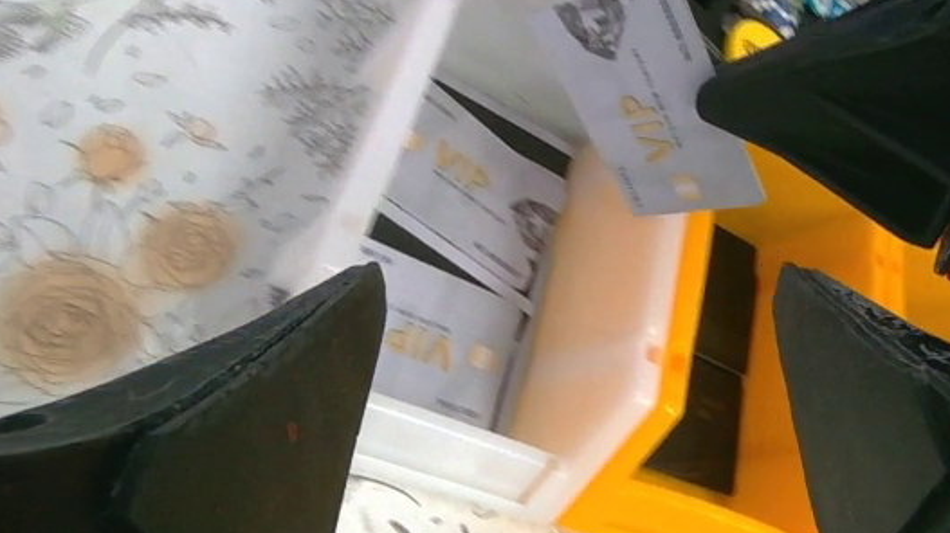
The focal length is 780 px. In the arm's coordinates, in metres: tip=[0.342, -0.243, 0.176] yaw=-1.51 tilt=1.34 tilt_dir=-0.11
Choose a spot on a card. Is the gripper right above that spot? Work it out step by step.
Card: pixel (624, 44)
Spot straight below the gripper: (317, 390)
Offset right in the image: about 0.044 m
Offset up in the image: about 0.095 m
Image right, in the arm's axes = (cos(yaw), sin(yaw)) = (cos(-1.51), sin(-1.51)) = (0.061, -0.998)
Image up, in the arm's axes = (-sin(yaw), cos(yaw)) = (0.998, 0.061)
Move = offset right * image right + offset up * image up = 0.044 * (0.061, -0.998) + 0.095 * (0.998, 0.061) = (0.097, -0.038) m
Target = tip + move = (0.342, -0.243) + (0.097, -0.038) = (0.439, -0.281) m
Length of the move = sqrt(0.097^2 + (-0.038)^2) = 0.104 m
Lined up (within 0.02 m)? 0.104 >= 0.02, so no
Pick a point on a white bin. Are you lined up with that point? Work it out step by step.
White bin: pixel (586, 386)
Spot straight below the gripper: (317, 390)
Offset right in the image: about 0.081 m
Offset up in the image: about 0.003 m
Image right, in the arm's axes = (cos(yaw), sin(yaw)) = (cos(-1.51), sin(-1.51)) = (0.061, -0.998)
Image up, in the arm's axes = (-sin(yaw), cos(yaw)) = (0.998, 0.061)
Move = offset right * image right + offset up * image up = 0.081 * (0.061, -0.998) + 0.003 * (0.998, 0.061) = (0.008, -0.081) m
Target = tip + move = (0.342, -0.243) + (0.008, -0.081) = (0.350, -0.324) m
Length of the move = sqrt(0.008^2 + (-0.081)^2) = 0.081 m
Lined up (within 0.02 m)? 0.081 >= 0.02, so no
